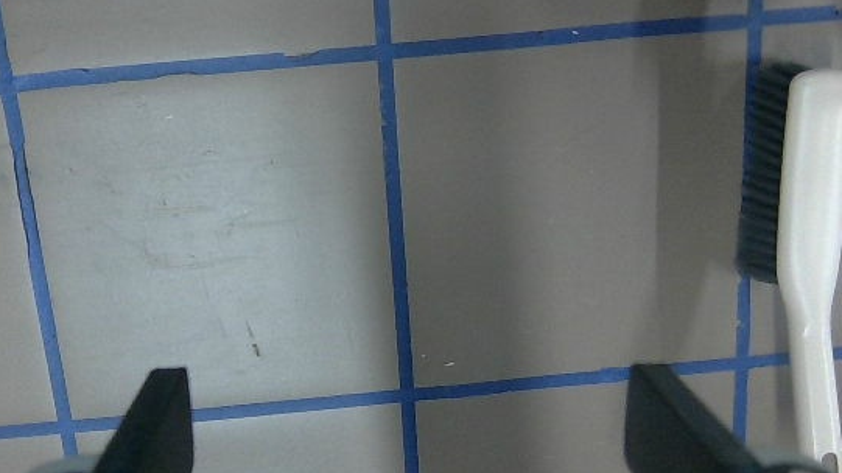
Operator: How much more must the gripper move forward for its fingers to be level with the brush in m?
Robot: Approx. 0.289 m.
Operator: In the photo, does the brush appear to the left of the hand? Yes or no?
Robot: No.
